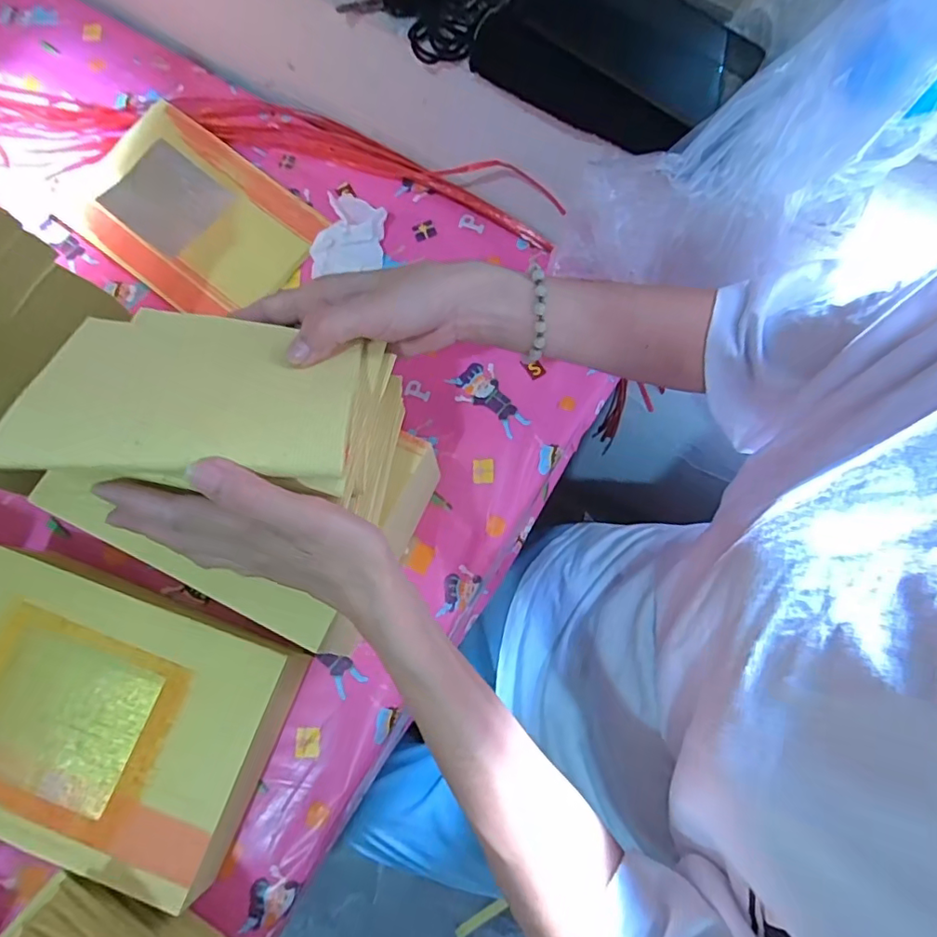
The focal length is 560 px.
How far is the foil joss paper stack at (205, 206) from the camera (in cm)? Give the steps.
Opposite edges: (107, 155), (284, 287)
Real span ≈ 21.6 cm
Span in the image = √((284 − 107)² + (287 − 155)²) = 221 px
Distance = focal length × real span ÷ span in the image = 560 × 21.6 ÷ 221 = 54.7 cm
